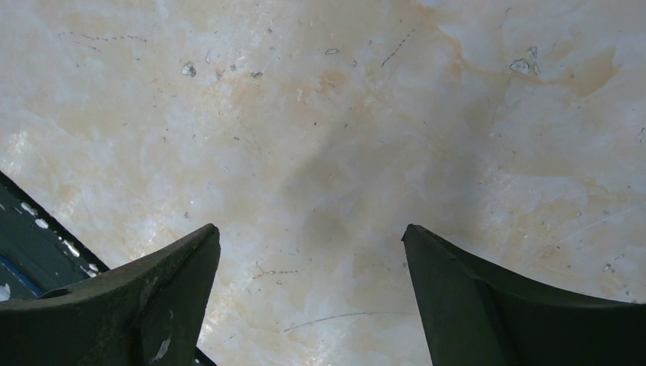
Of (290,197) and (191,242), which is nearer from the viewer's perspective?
(191,242)

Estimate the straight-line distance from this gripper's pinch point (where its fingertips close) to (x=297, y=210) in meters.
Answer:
0.042

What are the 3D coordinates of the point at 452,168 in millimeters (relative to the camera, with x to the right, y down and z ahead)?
(63, -8, 160)

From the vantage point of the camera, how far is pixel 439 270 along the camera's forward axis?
107mm

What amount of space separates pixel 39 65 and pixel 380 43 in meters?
0.226

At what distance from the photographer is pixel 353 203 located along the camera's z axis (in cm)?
17.9

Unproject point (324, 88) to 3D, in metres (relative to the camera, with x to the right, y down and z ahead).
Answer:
(0.000, -0.049, 0.168)

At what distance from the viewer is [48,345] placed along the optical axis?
0.054 meters

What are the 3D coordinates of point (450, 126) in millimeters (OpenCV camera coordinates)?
(60, -28, 155)

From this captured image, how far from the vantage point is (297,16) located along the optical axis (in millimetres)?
163

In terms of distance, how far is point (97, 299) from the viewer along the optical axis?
0.223ft

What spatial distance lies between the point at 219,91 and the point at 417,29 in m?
0.110

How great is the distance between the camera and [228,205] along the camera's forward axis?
0.202 meters

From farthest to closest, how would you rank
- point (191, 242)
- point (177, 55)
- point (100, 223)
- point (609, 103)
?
point (100, 223), point (177, 55), point (609, 103), point (191, 242)

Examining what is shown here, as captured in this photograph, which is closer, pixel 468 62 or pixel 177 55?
pixel 468 62

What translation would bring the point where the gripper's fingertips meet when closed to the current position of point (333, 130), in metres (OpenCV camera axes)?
(0.009, -0.049, 0.023)

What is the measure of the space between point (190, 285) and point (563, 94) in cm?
16.8

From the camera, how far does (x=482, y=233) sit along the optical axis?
163 mm

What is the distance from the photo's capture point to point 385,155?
0.550 ft

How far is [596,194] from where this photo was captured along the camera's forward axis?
0.476 ft

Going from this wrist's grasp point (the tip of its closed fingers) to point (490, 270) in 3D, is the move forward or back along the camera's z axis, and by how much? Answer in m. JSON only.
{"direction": "back", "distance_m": 0.058}

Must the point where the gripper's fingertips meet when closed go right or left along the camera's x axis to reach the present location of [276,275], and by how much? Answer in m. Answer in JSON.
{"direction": "left", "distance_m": 0.025}

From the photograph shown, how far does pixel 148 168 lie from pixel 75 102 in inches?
2.68

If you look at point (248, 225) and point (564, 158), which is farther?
point (248, 225)

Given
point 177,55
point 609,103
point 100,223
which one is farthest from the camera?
point 100,223
